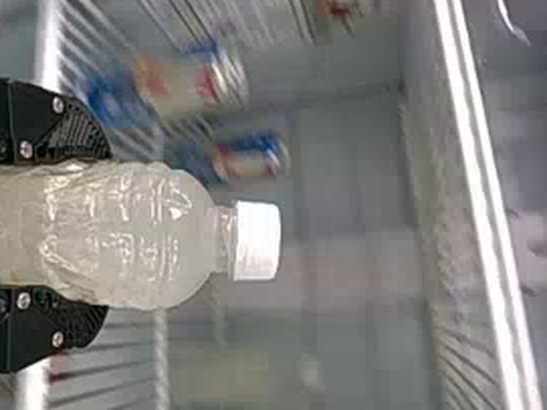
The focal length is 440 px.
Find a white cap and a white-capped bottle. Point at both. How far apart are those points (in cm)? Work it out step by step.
White cap: pixel (257, 243), depth ≈ 16.5 cm
White-capped bottle: pixel (112, 231), depth ≈ 14.7 cm
Offset in the image plane ≈ 4.9 cm
Depth offset = 16.5 − 14.7 = 1.8 cm
Total distance = √(offset in the image plane² + depth offset²) = √(4.9² + 1.8²) = 5.2 cm
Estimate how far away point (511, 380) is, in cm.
20.3
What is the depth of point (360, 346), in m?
0.556
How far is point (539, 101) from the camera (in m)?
0.530
